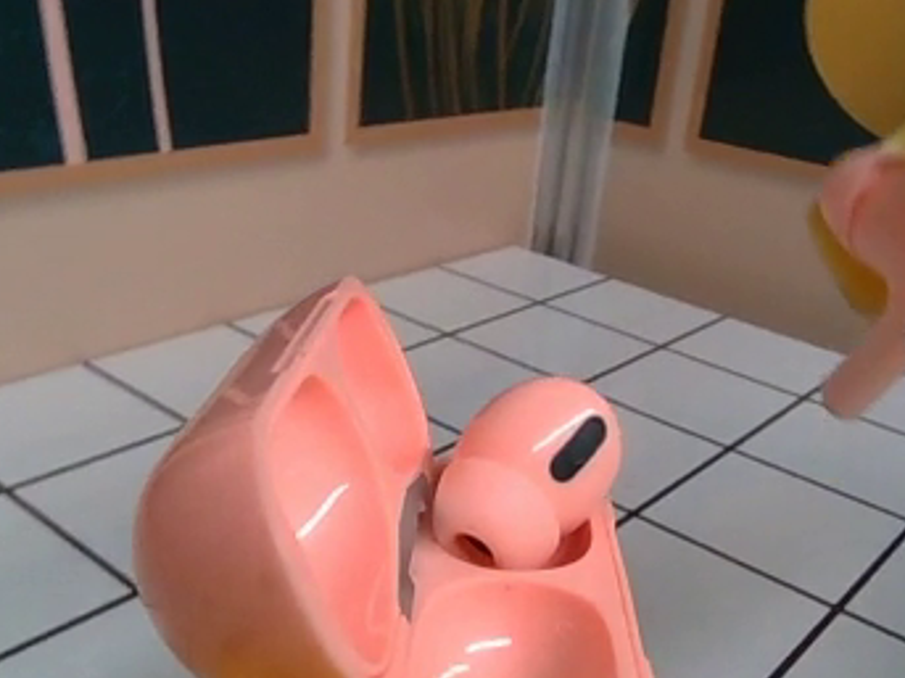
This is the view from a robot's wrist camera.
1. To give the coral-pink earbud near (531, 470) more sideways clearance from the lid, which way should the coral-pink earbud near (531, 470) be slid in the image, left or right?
right
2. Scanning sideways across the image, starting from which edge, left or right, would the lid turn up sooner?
left
